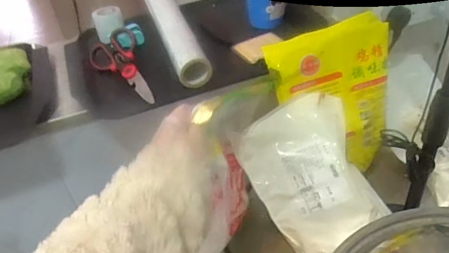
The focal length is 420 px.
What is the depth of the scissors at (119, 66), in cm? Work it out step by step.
Edges: (125, 27), (149, 103)
True size across the view ≈ 12.7 cm
Size in the image = √((149 − 125)² + (103 − 27)²) = 80 px
Depth = focal length × true size ÷ size in the image = 420 × 12.7 ÷ 80 = 66.7 cm
